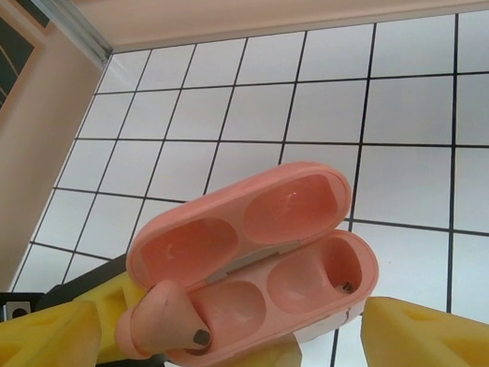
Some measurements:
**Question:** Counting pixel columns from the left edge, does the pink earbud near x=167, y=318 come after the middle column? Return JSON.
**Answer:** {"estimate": "no"}

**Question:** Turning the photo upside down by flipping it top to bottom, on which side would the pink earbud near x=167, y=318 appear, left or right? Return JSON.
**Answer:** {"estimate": "left"}

